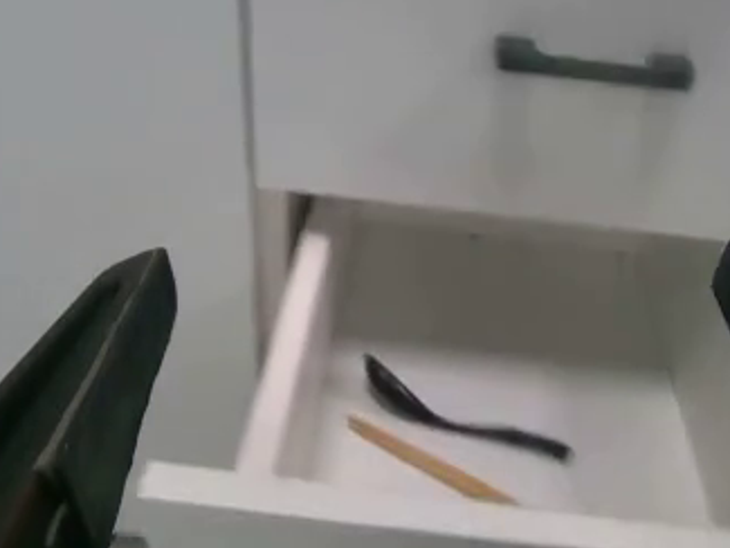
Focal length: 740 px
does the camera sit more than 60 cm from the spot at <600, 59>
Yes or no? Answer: No.
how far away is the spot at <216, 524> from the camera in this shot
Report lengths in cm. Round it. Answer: 29
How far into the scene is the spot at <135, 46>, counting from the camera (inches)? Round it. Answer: 16
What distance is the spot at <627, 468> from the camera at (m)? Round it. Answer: 0.53
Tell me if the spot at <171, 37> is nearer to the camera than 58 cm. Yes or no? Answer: Yes.
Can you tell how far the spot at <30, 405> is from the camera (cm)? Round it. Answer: 9
